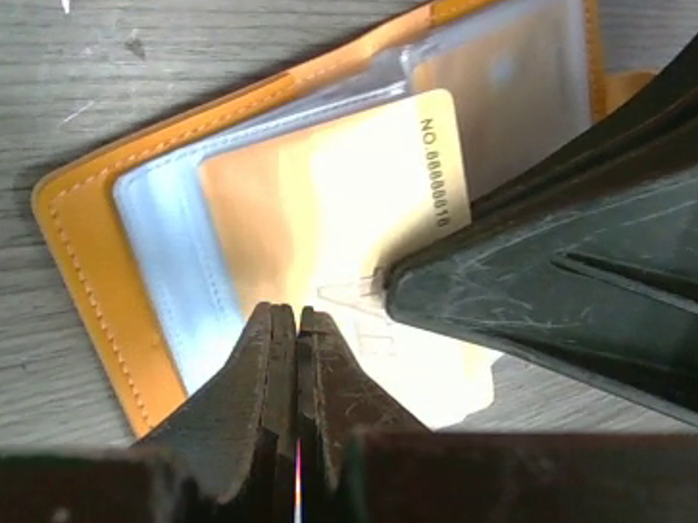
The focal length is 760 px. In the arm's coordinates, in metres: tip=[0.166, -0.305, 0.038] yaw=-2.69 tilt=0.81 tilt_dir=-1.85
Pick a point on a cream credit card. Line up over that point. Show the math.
Cream credit card: at (377, 183)
Going straight down, the gripper lands at: (255, 301)
Gap right in the picture: about 0.025 m
Gap up in the picture: about 0.024 m
Picture right, in the arm's axes = (cos(yaw), sin(yaw)) = (cos(-2.69), sin(-2.69)) = (-0.900, -0.436)
Picture up, in the arm's axes = (-sin(yaw), cos(yaw)) = (0.436, -0.900)
Move = gap right * picture right + gap up * picture up = 0.025 * (-0.900, -0.436) + 0.024 * (0.436, -0.900) = (-0.012, -0.033) m
New position = tip + move = (0.166, -0.305) + (-0.012, -0.033) = (0.154, -0.338) m
Distance to move = sqrt((-0.012)^2 + (-0.033)^2) = 0.035 m
Lined up before the move (within 0.02 m)? 0.035 >= 0.02, so no
